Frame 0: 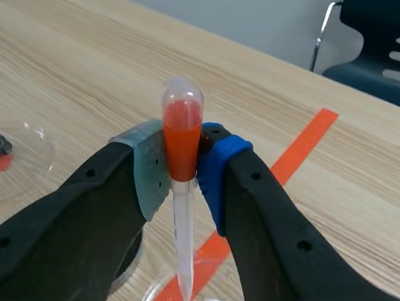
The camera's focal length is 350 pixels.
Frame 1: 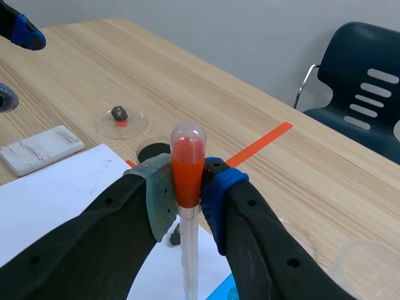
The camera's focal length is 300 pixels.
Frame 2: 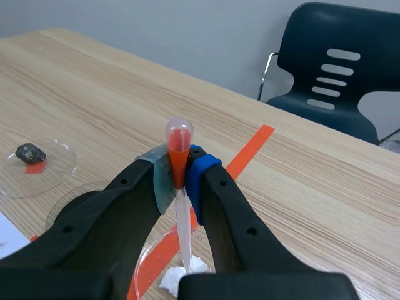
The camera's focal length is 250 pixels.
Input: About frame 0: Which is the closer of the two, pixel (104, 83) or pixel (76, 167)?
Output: Pixel (76, 167)
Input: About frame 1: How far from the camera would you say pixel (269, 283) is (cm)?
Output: 6.1 centimetres
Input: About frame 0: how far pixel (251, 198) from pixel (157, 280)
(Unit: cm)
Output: 18.8 centimetres
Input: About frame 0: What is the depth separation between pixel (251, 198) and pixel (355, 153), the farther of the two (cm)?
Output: 26.1 centimetres
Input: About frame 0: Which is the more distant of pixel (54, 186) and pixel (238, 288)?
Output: Pixel (54, 186)
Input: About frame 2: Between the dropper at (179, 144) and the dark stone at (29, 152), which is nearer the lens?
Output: The dropper
